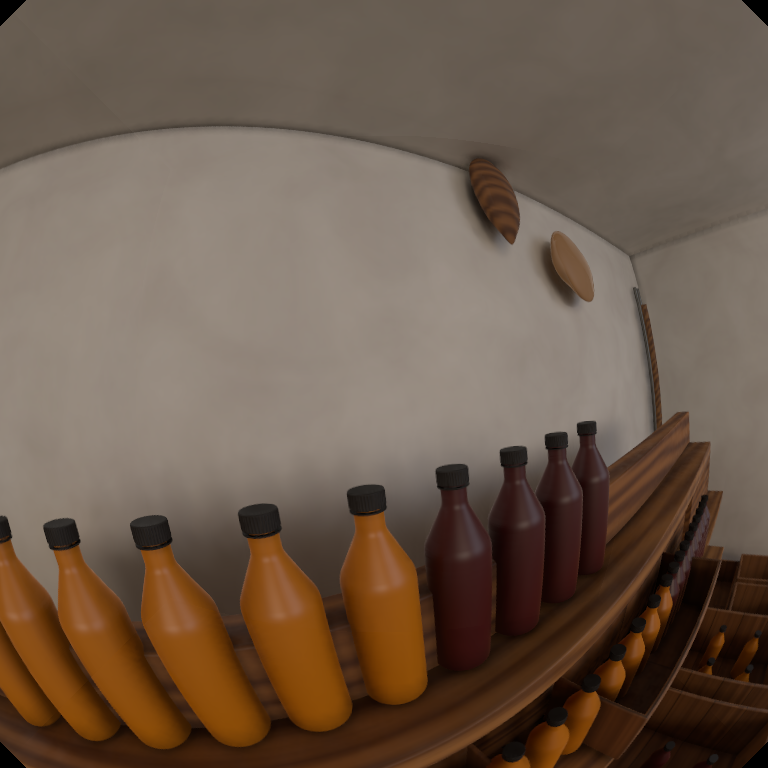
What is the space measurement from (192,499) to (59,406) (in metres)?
0.383

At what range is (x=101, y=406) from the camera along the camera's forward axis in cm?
48.2

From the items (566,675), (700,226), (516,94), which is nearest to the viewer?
(566,675)

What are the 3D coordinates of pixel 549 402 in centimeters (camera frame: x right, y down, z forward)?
(60.8, 6.8, 105.3)

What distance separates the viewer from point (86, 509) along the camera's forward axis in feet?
1.419

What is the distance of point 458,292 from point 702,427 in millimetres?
2103

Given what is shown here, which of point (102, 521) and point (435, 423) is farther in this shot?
point (435, 423)

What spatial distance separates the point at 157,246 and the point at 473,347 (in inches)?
35.23

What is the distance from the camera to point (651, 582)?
556mm

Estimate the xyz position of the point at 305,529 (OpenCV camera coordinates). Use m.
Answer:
(-0.178, 0.330, 0.650)

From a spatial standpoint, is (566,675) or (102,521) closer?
(566,675)

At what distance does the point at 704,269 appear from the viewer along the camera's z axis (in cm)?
123.9

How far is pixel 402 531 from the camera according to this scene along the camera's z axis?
75.2 cm

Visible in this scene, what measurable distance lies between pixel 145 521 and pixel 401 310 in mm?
742

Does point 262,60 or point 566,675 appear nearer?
point 566,675

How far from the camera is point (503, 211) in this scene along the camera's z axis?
0.904 metres

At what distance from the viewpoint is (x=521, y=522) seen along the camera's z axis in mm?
296

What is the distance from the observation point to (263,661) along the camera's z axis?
179mm

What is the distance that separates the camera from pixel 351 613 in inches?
8.83

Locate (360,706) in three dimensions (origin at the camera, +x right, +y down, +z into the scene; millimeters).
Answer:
(-25, 338, 207)

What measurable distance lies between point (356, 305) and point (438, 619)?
676mm

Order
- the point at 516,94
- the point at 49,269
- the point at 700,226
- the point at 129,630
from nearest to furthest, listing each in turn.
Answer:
the point at 129,630, the point at 49,269, the point at 516,94, the point at 700,226

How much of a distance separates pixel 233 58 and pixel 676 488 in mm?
1535
